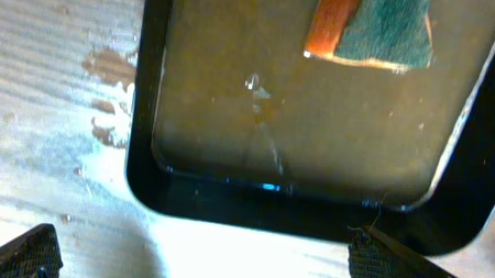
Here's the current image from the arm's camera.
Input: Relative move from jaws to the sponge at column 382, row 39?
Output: 80 millimetres right, 34 millimetres up and 88 millimetres forward to get there.
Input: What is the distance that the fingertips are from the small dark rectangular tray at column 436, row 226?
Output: It measures 172 millimetres.
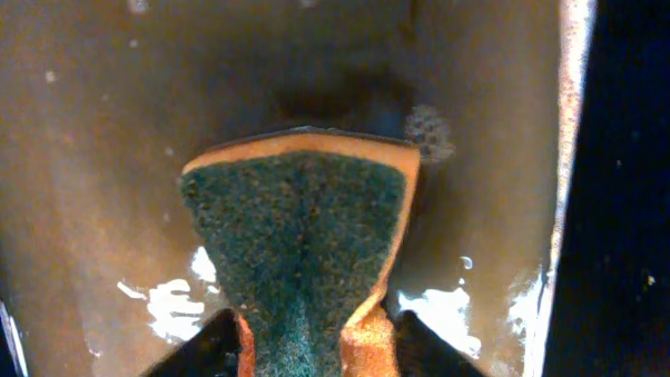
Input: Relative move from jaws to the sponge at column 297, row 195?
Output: 3 millimetres left, 40 millimetres up and 1 millimetre back to get there.
